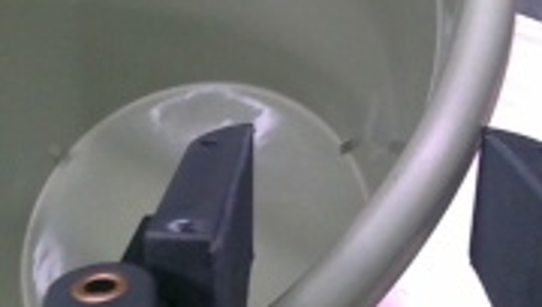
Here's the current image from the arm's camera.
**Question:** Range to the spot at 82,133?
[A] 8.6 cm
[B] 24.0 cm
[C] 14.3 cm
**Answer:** B

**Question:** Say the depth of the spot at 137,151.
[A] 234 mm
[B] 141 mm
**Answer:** A

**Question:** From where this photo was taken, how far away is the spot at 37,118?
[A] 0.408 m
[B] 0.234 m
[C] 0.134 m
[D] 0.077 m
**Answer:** B

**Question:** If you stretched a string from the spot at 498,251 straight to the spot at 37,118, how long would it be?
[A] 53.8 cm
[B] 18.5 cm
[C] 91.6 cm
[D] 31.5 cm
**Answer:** B

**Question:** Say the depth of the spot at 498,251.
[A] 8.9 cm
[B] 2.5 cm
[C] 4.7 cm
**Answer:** A

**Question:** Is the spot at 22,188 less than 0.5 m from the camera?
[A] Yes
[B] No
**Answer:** A

